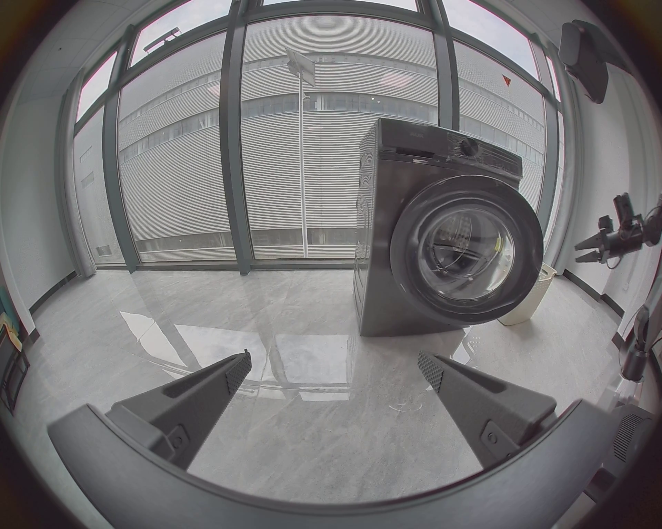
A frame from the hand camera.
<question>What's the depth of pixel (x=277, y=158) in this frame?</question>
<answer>1074 mm from the camera.</answer>
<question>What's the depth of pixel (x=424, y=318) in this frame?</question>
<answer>706 mm from the camera.</answer>
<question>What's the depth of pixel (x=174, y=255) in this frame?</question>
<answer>1366 mm from the camera.</answer>
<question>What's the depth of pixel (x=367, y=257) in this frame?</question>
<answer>625 mm from the camera.</answer>
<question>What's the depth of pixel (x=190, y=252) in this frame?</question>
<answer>1367 mm from the camera.</answer>
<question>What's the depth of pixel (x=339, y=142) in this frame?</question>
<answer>1034 mm from the camera.</answer>
